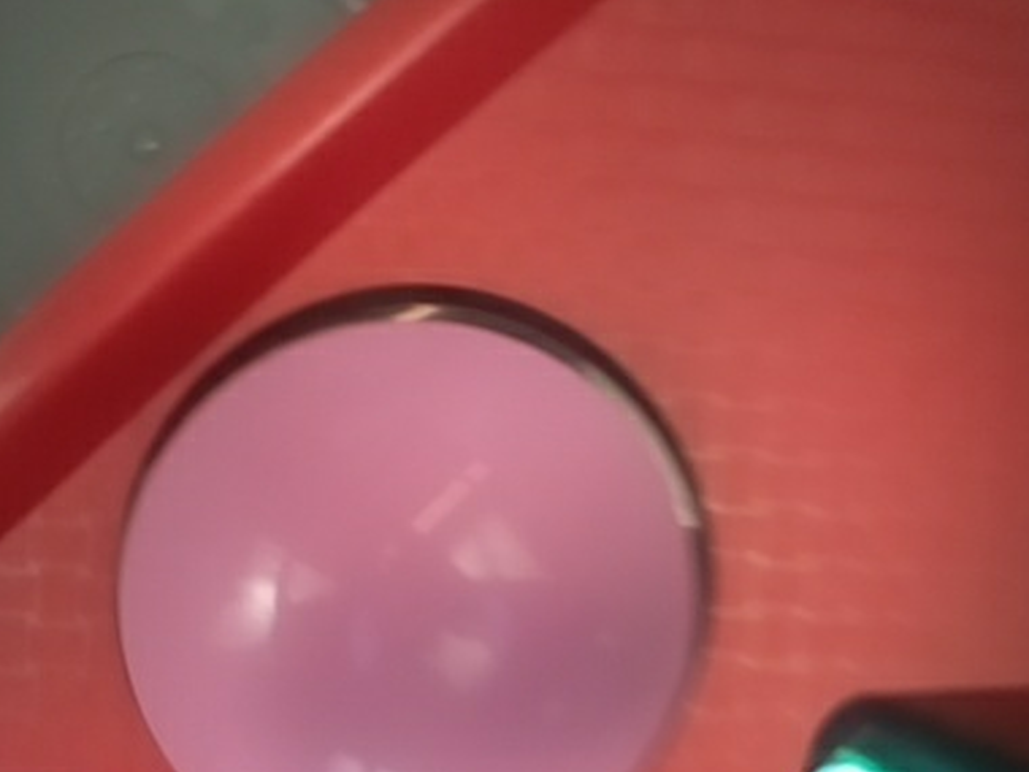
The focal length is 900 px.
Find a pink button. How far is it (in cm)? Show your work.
Location: (407, 591)
Edges: (120, 589), (705, 589)
Apparent size = 705 - 120 = 585 px
Physical size ≈ 6.9 cm
Depth = focal length · physical size / apparent size = 900 · 6.9 / 585 = 10.6 cm
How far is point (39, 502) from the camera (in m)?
0.135
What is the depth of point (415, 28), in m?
0.119
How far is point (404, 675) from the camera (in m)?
0.104
